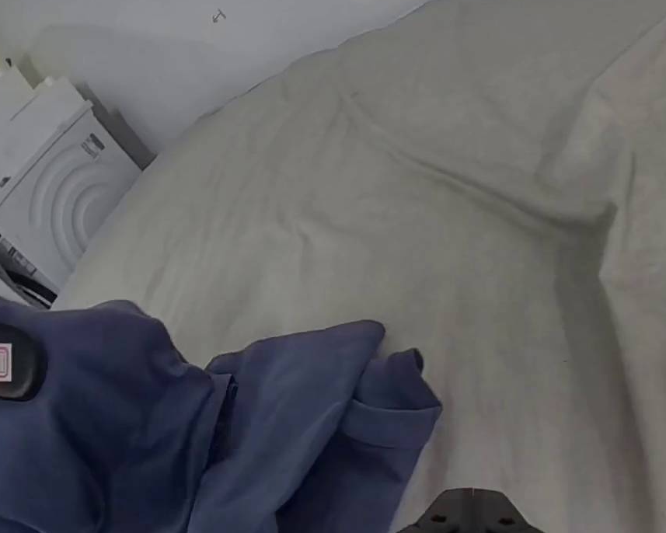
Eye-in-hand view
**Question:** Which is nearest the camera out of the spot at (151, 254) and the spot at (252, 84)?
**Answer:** the spot at (151, 254)

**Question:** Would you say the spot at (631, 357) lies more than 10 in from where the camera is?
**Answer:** no

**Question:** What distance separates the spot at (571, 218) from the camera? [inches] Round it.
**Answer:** 9 in

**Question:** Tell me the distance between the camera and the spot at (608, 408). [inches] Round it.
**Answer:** 6 in

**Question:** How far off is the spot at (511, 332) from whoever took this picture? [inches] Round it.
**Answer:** 9 in

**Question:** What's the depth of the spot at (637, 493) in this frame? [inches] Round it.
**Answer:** 5 in

